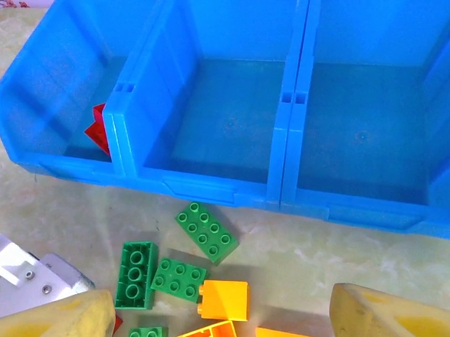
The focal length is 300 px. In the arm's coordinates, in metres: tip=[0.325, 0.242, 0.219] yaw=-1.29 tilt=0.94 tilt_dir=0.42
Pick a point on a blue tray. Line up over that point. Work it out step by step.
Blue tray: pixel (287, 100)
Where the gripper would land: (260, 327)
Gap right in the picture ≈ 0.040 m
Gap up in the picture ≈ 0.158 m
Picture right, in the arm's axes = (cos(yaw), sin(yaw)) = (cos(-1.29), sin(-1.29)) = (0.277, -0.961)
Picture up, in the arm's axes = (-sin(yaw), cos(yaw)) = (0.961, 0.277)
Move = gap right * picture right + gap up * picture up = 0.040 * (0.277, -0.961) + 0.158 * (0.961, 0.277) = (0.163, 0.005) m
Target = tip + move = (0.325, 0.242) + (0.163, 0.005) = (0.488, 0.247) m
Length of the move = sqrt(0.163^2 + 0.005^2) = 0.163 m
Lined up before the move (within 0.02 m)? 0.163 >= 0.02, so no
